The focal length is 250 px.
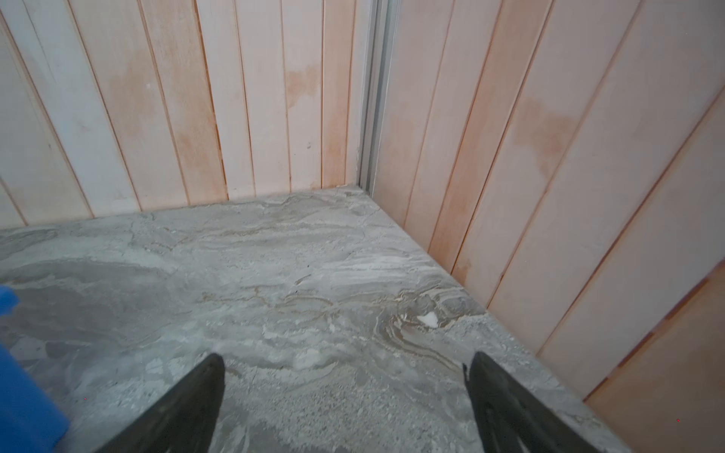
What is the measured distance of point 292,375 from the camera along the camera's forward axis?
0.210 meters

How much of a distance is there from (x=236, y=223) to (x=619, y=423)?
47.2 cm

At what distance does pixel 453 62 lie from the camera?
340 millimetres

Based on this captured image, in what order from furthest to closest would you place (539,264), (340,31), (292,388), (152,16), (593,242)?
1. (340,31)
2. (152,16)
3. (539,264)
4. (593,242)
5. (292,388)

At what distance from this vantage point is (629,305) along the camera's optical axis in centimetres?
21.7

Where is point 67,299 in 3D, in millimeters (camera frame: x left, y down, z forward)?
(281, 74, 255)

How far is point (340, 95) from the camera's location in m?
0.470

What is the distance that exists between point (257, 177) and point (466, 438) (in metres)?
0.450

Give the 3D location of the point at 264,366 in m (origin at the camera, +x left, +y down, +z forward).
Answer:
(0.069, 0.115, 0.214)

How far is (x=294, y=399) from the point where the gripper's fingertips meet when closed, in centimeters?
13.4

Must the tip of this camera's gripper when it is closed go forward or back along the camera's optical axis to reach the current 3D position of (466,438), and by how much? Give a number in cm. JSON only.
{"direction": "forward", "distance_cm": 8.8}

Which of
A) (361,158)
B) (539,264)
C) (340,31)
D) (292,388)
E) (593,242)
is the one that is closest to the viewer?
(292,388)

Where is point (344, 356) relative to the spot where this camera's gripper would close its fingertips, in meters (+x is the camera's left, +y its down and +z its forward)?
(0.001, 0.062, 0.131)

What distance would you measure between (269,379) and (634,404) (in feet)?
1.029

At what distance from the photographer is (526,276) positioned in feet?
0.952

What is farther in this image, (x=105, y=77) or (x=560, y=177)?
(x=105, y=77)

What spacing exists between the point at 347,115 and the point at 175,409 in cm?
49.0

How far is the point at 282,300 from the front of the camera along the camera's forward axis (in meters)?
0.271

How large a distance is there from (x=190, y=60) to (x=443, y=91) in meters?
0.368

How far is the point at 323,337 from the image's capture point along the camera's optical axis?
0.786 ft

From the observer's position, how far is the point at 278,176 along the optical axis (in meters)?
0.492

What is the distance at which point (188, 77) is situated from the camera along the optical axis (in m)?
0.378

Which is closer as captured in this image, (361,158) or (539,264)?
(539,264)

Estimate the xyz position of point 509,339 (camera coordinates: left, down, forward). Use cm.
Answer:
(-16.2, 10.9, 25.0)

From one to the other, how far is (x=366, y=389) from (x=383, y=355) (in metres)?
0.033

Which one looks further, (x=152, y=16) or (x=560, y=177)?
(x=152, y=16)

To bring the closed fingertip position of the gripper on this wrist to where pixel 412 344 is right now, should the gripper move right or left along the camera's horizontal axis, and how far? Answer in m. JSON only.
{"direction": "right", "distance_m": 0.063}
